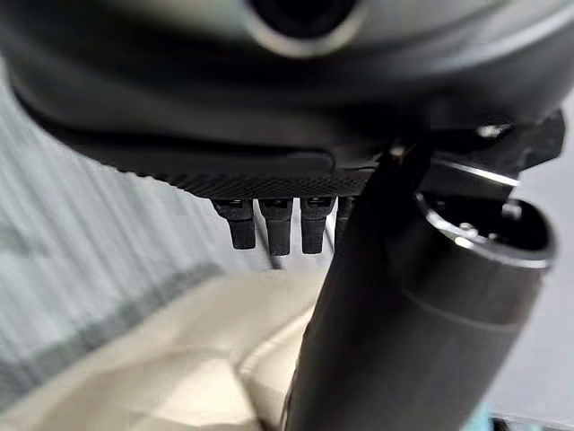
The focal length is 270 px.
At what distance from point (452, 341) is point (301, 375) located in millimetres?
56

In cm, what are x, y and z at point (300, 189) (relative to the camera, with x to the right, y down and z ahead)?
(0.0, -1.2, 9.1)

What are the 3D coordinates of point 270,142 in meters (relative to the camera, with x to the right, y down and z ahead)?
(-0.007, -0.019, 0.063)

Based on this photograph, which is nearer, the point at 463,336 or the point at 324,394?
the point at 463,336

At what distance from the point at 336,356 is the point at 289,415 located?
0.167ft

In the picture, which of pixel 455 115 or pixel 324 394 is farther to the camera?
pixel 324 394

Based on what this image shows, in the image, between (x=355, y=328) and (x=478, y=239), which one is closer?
(x=478, y=239)

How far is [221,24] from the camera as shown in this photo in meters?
0.04

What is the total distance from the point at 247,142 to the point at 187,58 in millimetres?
20

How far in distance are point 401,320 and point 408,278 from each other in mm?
12

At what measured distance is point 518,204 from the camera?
0.06 metres

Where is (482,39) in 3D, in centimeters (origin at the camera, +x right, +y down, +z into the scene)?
(2.9, -3.0, 4.3)

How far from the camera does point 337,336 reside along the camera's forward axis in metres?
0.08

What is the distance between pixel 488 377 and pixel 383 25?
0.08 meters

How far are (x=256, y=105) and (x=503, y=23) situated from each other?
4.2cm

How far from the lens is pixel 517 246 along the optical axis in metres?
0.06

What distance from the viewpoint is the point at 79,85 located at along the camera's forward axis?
2.04 inches

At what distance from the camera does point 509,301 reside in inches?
2.25

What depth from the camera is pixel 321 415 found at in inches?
3.45

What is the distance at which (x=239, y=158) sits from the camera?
0.07m

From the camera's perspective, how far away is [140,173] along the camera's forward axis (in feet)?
0.24
